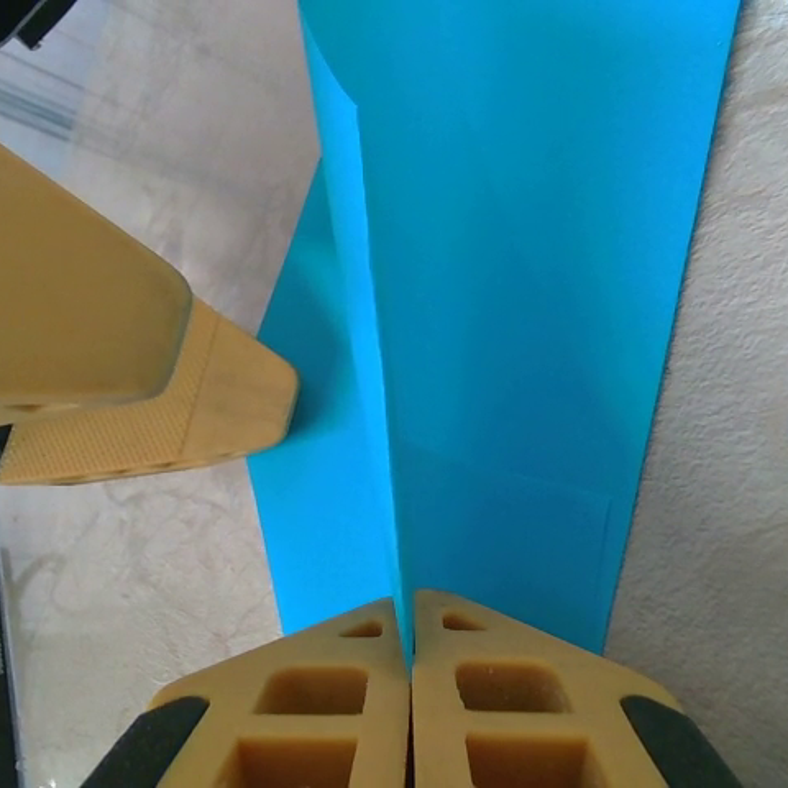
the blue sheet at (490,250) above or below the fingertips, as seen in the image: above
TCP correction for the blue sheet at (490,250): 12mm to the right, 45mm up
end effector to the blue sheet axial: 38mm
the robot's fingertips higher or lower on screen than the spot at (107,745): higher
